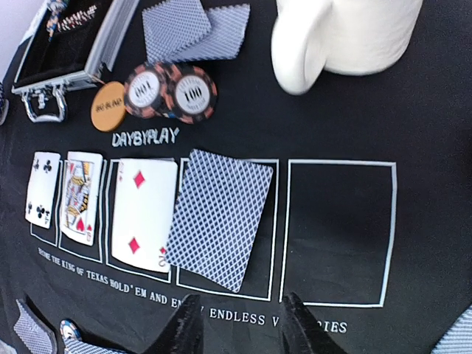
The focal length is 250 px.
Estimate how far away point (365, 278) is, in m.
0.137
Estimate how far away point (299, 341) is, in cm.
6.1
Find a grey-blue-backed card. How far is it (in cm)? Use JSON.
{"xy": [223, 193], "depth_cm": 16.9}
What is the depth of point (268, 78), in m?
0.169
